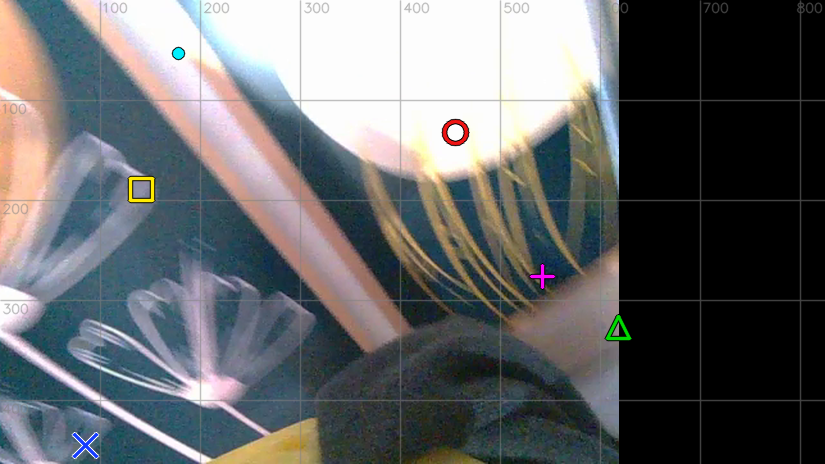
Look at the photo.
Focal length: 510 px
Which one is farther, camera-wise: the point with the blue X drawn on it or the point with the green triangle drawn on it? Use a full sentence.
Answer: Measured from the camera, the farther of the point with the blue X drawn on it and the point with the green triangle drawn on it is the point with the green triangle drawn on it.
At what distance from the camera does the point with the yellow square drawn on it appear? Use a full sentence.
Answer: The range from the camera to the point with the yellow square drawn on it is 12.5 inches.
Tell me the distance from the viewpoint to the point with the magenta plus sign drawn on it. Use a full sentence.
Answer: The point with the magenta plus sign drawn on it lies at roughly 17.2 inches from the camera.
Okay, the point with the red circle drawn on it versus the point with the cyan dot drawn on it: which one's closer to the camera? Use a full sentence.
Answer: Of the point with the red circle drawn on it and the point with the cyan dot drawn on it, nearest the camera position is the point with the cyan dot drawn on it.
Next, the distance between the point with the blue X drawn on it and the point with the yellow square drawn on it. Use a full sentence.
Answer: The direct distance between the point with the blue X drawn on it and the point with the yellow square drawn on it works out to 8.9 inches.
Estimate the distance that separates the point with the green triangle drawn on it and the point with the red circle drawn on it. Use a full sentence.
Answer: The direct distance between the point with the green triangle drawn on it and the point with the red circle drawn on it works out to 11.5 inches.
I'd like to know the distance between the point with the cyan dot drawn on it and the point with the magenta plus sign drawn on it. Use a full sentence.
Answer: The point with the cyan dot drawn on it and the point with the magenta plus sign drawn on it sit about 13.6 inches from each other.
